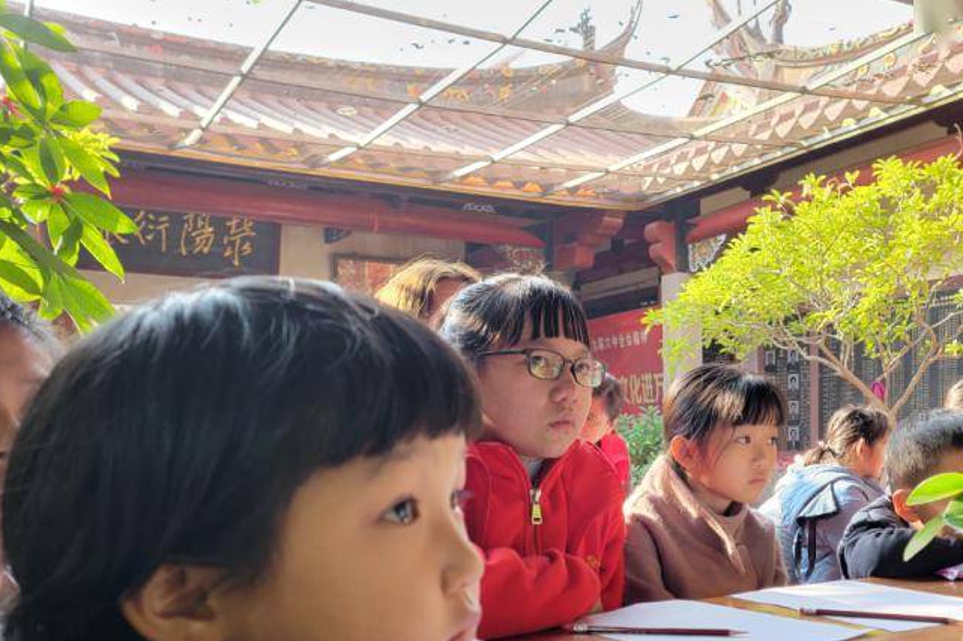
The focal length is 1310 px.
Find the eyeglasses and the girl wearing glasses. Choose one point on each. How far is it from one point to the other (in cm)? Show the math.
Eyeglasses: at (556, 365), depth ≈ 158.8 cm
Girl wearing glasses: at (537, 457), depth ≈ 167.0 cm
Difference across the image ≈ 11.3 cm
Depth difference = 167.0 − 158.8 = 8.2 cm
Straight-line distance = √(difference across the image² + depth difference²) = √(11.3² + 8.2²) = 14.0 cm
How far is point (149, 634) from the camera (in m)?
0.802
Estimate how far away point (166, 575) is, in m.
0.793
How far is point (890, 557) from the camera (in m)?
1.914
